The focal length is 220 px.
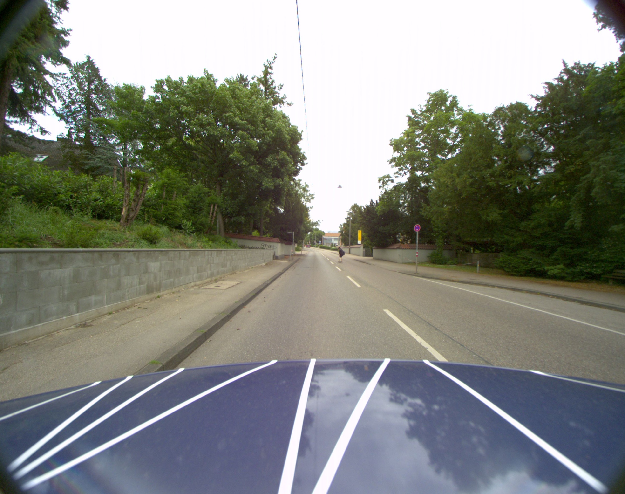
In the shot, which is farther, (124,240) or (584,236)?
(584,236)

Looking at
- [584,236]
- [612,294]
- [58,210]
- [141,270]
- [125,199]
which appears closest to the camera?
[141,270]

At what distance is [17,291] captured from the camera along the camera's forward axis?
2893 mm

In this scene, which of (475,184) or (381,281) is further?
(475,184)

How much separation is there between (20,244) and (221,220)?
49.8ft

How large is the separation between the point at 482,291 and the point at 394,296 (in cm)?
475

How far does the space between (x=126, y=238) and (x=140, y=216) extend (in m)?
2.54

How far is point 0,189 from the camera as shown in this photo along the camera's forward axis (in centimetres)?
515

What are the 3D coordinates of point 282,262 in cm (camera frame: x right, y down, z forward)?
(-291, 124, 2044)

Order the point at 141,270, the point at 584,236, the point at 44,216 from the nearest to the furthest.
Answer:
the point at 141,270, the point at 44,216, the point at 584,236

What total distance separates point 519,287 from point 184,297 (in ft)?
43.1

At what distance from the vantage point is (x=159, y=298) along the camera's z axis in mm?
5574

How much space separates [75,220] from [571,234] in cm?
1969

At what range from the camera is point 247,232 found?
25.6 meters

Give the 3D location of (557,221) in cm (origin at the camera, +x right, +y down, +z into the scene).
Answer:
(1260, -142, 1133)

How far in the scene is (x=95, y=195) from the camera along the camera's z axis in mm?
7622

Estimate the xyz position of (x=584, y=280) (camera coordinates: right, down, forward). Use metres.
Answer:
(13.03, 1.51, 10.56)

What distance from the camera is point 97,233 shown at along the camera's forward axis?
19.5 ft

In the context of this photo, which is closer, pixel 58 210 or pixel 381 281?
pixel 58 210

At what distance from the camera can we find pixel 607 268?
9617 mm

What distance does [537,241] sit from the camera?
38.1 feet

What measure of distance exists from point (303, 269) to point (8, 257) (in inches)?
526

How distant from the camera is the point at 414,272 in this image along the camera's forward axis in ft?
50.2
